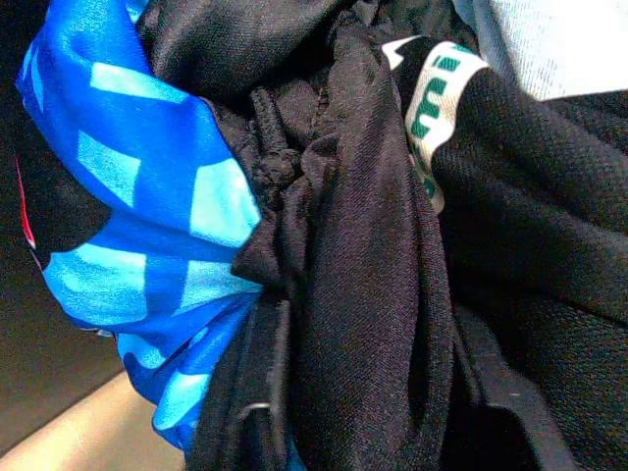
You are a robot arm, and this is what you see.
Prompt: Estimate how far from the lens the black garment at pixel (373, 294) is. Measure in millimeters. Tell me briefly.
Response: The z-distance from the camera to the black garment at pixel (373, 294) is 72 mm.

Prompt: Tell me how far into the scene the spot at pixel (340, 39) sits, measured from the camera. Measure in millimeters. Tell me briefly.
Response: The camera is separated from the spot at pixel (340, 39) by 102 mm.

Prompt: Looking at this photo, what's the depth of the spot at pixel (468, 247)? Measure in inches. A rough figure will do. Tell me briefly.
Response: The camera is separated from the spot at pixel (468, 247) by 3 in.

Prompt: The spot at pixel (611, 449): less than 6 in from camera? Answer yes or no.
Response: Yes.

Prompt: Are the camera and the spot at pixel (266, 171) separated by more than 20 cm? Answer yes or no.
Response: No.

